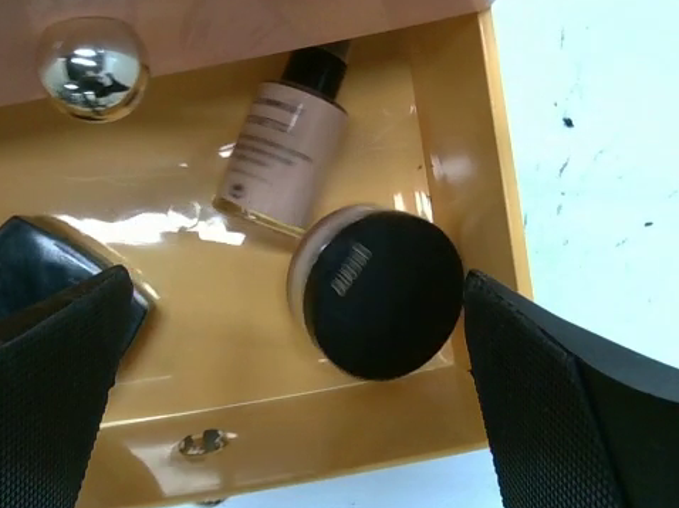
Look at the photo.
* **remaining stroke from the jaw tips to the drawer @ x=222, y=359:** 0.018 metres.
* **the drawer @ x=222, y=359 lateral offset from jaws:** Left: 0.033 metres.
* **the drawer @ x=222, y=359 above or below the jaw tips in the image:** Below.
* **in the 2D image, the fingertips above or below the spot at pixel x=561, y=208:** Below.
